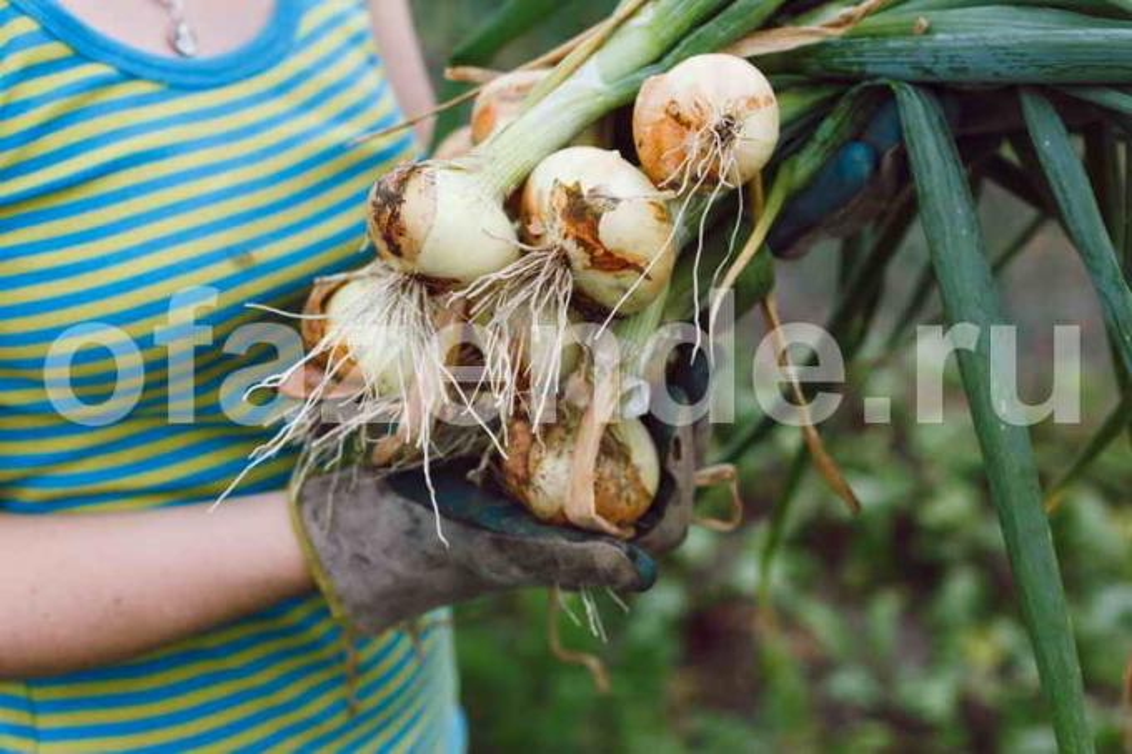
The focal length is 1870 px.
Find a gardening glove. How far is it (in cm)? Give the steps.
Pixel: (473, 546)
Opposite edges: (307, 550), (690, 520)
Size in pixels = sqrt((690 - 307)**2 + (550 - 520)**2) = 384 px
Physical size ~ 19.9 cm
Depth = focal length * physical size / size in pixels = 1870 * 19.9 / 384 = 96.9 cm
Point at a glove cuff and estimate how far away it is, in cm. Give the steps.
Pixel: (313, 553)
Opposite edges: (288, 486), (347, 626)
Size in pixels = sqrt((347 - 288)**2 + (626 - 486)**2) = 152 px
Physical size ~ 7.9 cm
Depth = focal length * physical size / size in pixels = 1870 * 7.9 / 152 = 97.2 cm
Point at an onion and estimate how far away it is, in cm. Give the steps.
Pixel: (601, 225)
Opposite edges: (548, 157), (656, 295)
Size in pixels = sqrt((656 - 548)**2 + (295 - 157)**2) = 175 px
Physical size ~ 8.2 cm
Depth = focal length * physical size / size in pixels = 1870 * 8.2 / 175 = 87.6 cm
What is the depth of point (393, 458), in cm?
98.0
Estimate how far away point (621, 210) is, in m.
0.87
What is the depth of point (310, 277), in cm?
99.3
